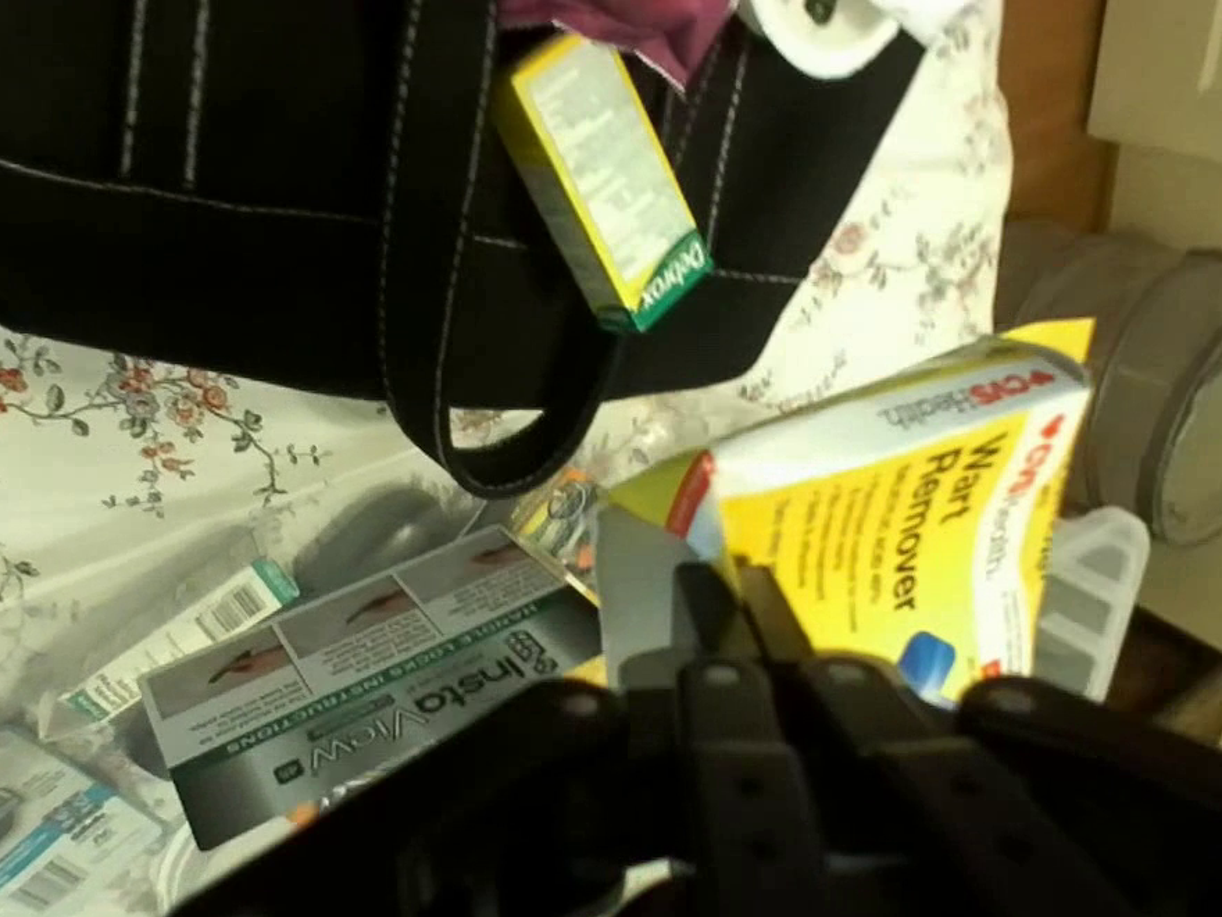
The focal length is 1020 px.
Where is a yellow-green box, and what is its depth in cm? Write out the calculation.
Location: (610, 179)
Opposite edges: (538, 214), (664, 151)
Size in the image = sqrt((664 - 538)^2 + (214 - 151)^2) = 141 px
Actual size ≈ 4.9 cm
Depth = focal length * actual size / size in the image = 1020 * 4.9 / 141 = 35.4 cm
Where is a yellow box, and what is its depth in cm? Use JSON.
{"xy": [874, 516], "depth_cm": 18.3}
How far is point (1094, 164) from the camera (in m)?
2.108
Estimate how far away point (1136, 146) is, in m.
2.042
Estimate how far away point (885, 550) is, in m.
0.187
